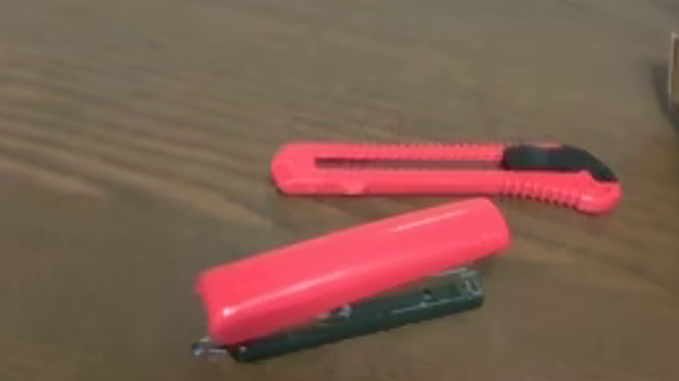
[request] Is the distance from the camera to the spot at (490, 43) greater than the distance to the red cutter @ (440, 166)? Yes or no?
[reply] Yes
[request] How far does the red stapler @ (353, 264) lie from the point of view of this shot, in centimetres?
[reply] 27.3 cm
[request] camera to the spot at (161, 356) distance pls
[centimetres]
[reply] 28.0 cm
[request] Figure out the depth difference between the spot at (488, 135) and the closer spot at (222, 211)
[centimetres]
[reply] 5.7 cm
[request] depth of the spot at (593, 327)
[centimetres]
[reply] 31.0 cm
[request] Where along the depth axis is the spot at (267, 38), counting from the camera, in centimetres?
[reply] 41.8 cm
